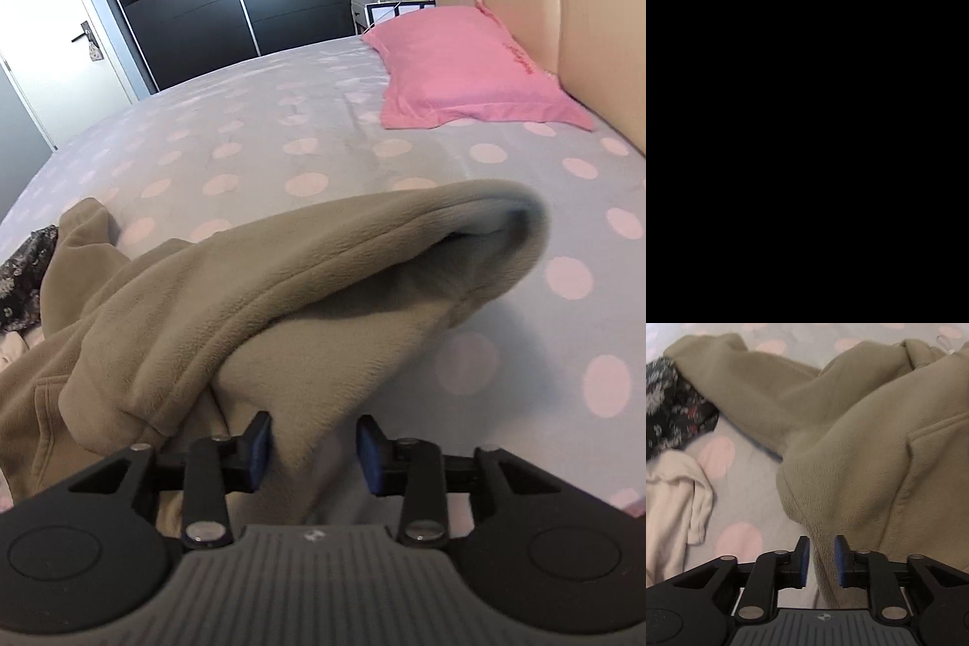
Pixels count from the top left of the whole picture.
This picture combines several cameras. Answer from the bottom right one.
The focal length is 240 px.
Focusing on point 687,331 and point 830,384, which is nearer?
point 830,384

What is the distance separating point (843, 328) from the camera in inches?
19.74

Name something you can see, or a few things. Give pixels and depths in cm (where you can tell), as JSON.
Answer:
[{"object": "black floral garment", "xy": [662, 402], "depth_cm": 31.9}, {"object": "beige fleece hooded jacket", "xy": [920, 448]}]

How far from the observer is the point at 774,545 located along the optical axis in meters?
0.307

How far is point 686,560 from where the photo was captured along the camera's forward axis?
0.304 meters

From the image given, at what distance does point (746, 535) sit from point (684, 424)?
0.679 ft

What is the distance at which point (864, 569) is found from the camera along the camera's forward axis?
0.093 metres

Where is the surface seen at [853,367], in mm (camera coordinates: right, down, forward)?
(66, -173, 328)

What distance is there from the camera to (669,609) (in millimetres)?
56

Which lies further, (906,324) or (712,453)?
(906,324)

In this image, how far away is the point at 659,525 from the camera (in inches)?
11.37

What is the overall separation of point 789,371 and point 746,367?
69 millimetres

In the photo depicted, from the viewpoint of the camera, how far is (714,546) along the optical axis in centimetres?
31.2

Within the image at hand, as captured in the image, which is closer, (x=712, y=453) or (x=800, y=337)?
(x=712, y=453)

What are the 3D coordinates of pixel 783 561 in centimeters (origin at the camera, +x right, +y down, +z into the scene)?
(-1.1, 3.3, 10.1)

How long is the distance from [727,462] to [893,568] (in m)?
0.318

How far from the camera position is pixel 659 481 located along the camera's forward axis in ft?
1.046
